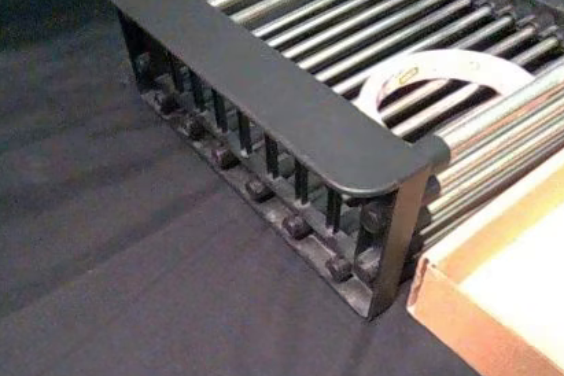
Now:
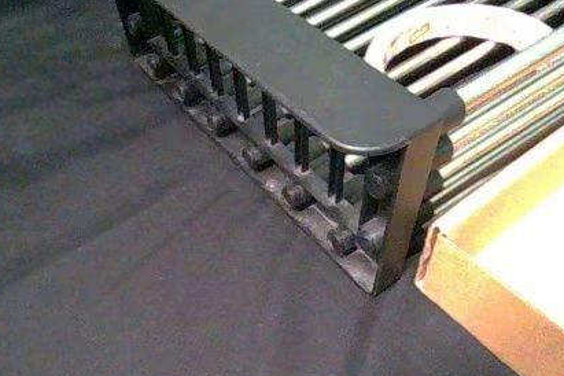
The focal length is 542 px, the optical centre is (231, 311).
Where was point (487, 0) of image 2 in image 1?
[471, 45]
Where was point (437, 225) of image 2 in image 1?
[426, 256]
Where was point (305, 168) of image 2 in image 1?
[304, 201]
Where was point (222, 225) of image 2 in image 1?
[226, 253]
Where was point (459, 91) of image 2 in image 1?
[445, 138]
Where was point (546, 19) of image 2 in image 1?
[525, 64]
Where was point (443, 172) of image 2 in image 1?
[432, 207]
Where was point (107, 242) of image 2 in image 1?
[117, 268]
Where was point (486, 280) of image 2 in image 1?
[471, 307]
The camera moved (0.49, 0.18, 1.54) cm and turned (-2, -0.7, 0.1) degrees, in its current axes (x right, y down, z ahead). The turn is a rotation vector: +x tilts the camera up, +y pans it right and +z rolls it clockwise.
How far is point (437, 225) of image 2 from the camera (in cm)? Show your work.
Match in image 1: (426, 256)
Lens distortion: small
Without the rotation = (426, 256) rotated by (2, 0.7, -0.1) degrees = (434, 236)
Shift in y = 236 − 225 = 11 px
Pixels from centre = 236 − 311 = -75 px
Depth = (focal length × move down − pixels from centre × move ahead) ÷ shift = (542 × 0.18 − (-75) × 1.54) ÷ 11 = (97.56 − (-115.5)) ÷ 11 = 213.06 ÷ 11 = 19.4 cm
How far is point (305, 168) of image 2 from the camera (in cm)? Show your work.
Match in image 1: (304, 201)
Lens distortion: small
Without the rotation = (304, 201) rotated by (2, 0.7, -0.1) degrees = (311, 181)
Shift in y = 181 − 168 = 13 px
Pixels from centre = 181 − 311 = -130 px
Depth = (focal length × move down − pixels from centre × move ahead) ÷ shift = (542 × 0.18 − (-130) × 1.54) ÷ 13 = (97.56 − (-200.2)) ÷ 13 = 297.76 ÷ 13 = 22.9 cm
